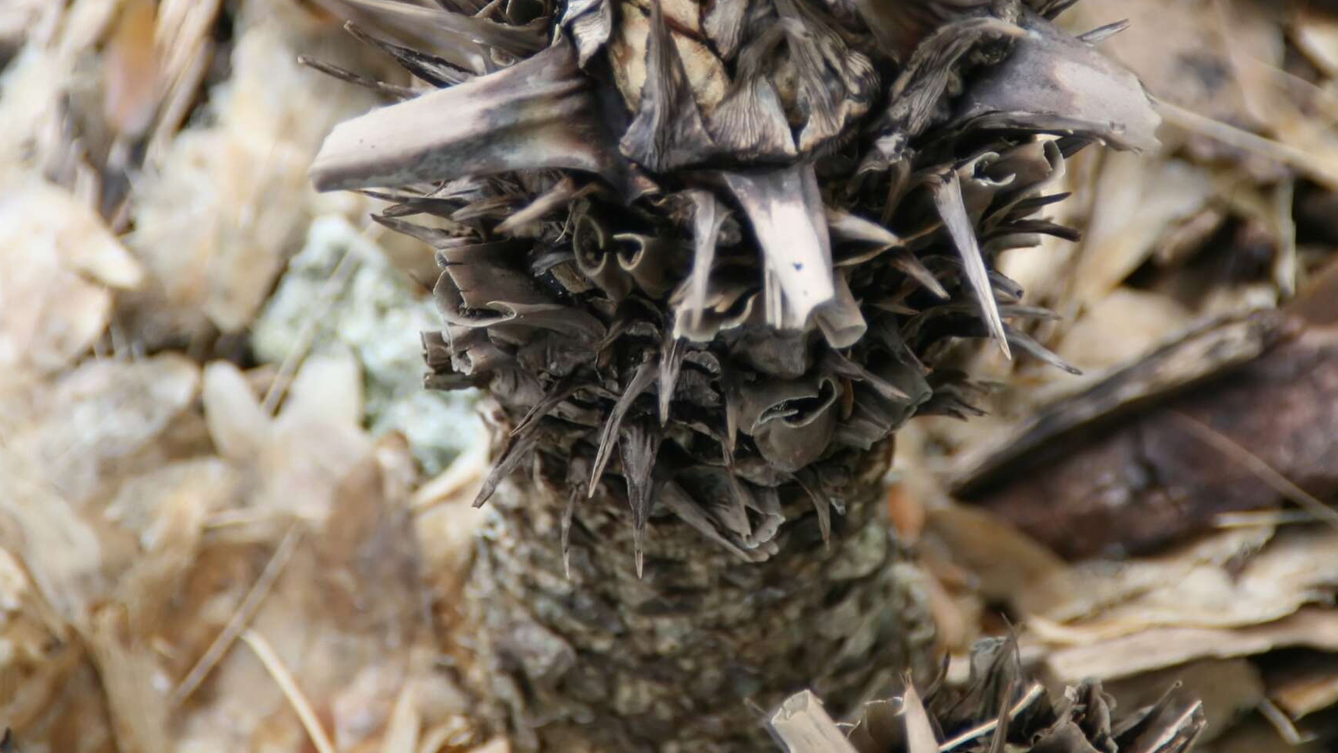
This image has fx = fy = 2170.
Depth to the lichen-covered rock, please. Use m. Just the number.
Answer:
0.338
